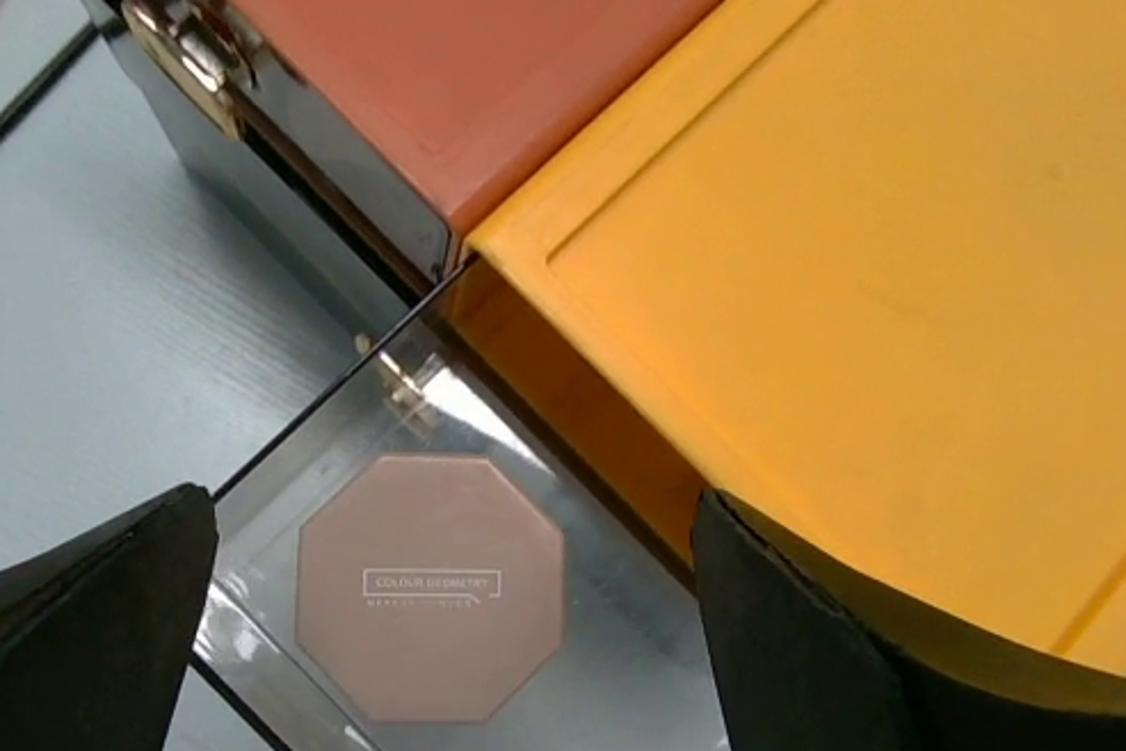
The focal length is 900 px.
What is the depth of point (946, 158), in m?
0.201
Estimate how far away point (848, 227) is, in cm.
19.6
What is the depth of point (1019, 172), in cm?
20.2
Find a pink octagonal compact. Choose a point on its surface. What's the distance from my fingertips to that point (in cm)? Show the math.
Where the fingertips would meet: at (451, 510), depth ≈ 14.9 cm
Pink octagonal compact: at (432, 585), depth ≈ 21.3 cm
Forward = object depth - fingertip depth = 21.3 - 14.9 = 6.4 cm
Right of the fingertips ≈ -0.7 cm
Down from the fingertips ≈ 2.5 cm
Straight-line distance = √(forward² + right² + down²) = √(6.4² + (-0.7)² + 2.5²) = 6.9 cm
